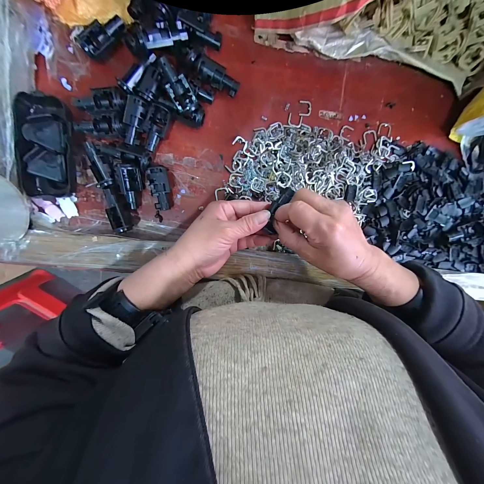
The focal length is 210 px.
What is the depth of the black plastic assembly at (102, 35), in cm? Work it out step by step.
Opposite edges: (83, 51), (118, 16)
True size: about 5.7 cm
Apparent size = sqrt((118 - 83)^2 + (51 - 16)^2) = 49 px
Distance = focal length * true size / apparent size = 210 * 5.7 / 49 = 24.4 cm
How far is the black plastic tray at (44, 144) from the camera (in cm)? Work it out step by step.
Opposite edges: (40, 92), (48, 196)
True size: about 12.0 cm
Apparent size = sqrt((48 - 40)^2 + (196 - 92)^2) = 104 px
Distance = focal length * true size / apparent size = 210 * 12.0 / 104 = 24.2 cm
